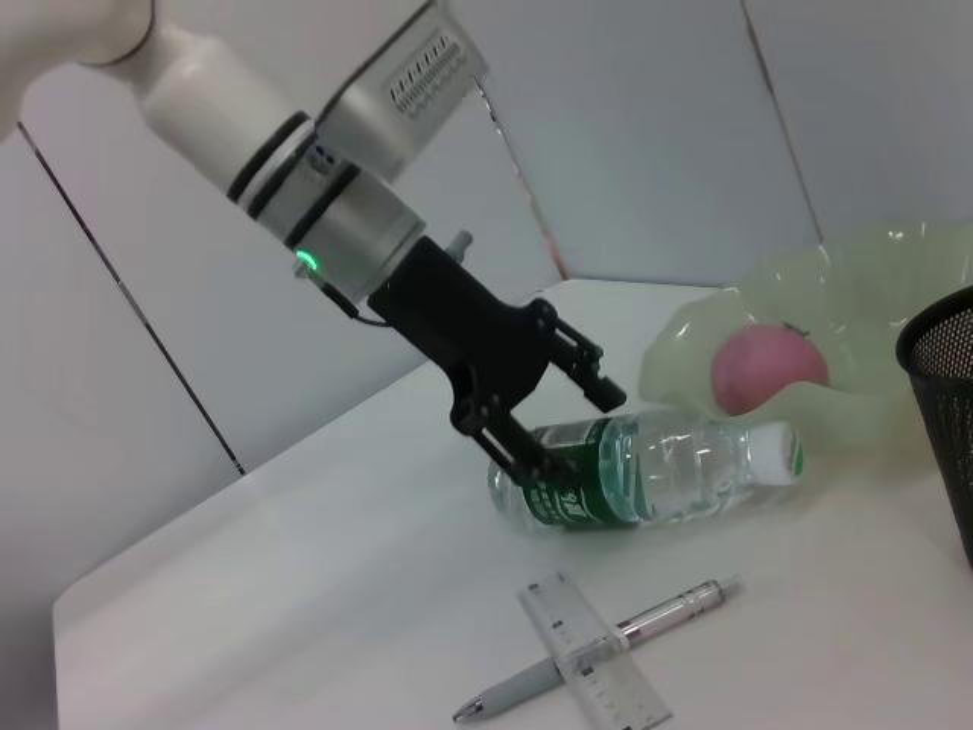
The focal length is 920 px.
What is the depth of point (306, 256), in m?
0.439
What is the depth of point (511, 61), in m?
0.884
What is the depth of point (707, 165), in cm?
72.5
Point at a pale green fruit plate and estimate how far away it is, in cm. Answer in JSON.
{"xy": [853, 289], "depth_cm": 60.6}
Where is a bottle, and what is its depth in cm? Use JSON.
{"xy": [657, 467], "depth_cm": 49.2}
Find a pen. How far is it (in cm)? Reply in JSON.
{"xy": [538, 677], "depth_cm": 43.2}
